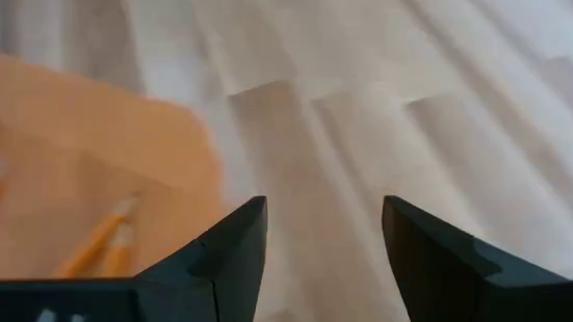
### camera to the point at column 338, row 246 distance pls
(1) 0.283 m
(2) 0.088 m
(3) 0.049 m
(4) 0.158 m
4

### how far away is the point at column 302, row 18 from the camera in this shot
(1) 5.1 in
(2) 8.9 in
2

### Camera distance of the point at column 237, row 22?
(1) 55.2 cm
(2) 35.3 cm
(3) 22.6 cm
3

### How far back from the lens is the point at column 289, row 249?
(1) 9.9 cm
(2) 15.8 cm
2

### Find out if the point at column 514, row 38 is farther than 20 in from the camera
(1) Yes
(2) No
2

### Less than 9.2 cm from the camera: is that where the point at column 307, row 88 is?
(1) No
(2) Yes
1

